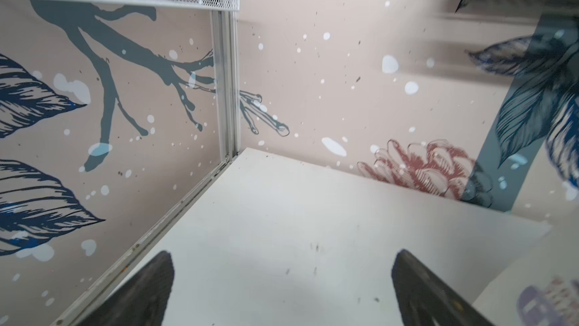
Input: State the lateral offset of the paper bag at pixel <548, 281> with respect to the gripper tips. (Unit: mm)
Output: Best guess: 184 millimetres right.
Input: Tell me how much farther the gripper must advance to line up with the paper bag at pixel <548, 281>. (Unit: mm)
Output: Around 32 millimetres to go.
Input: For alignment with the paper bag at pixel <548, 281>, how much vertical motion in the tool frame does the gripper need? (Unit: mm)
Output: Roughly 67 millimetres down.
